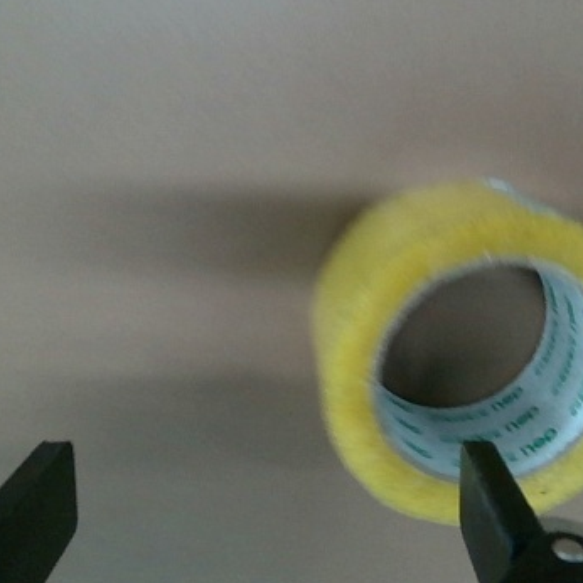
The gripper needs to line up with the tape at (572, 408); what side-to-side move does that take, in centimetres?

9.5 cm right.

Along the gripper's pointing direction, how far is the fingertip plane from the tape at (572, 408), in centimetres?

About 4.6 cm.

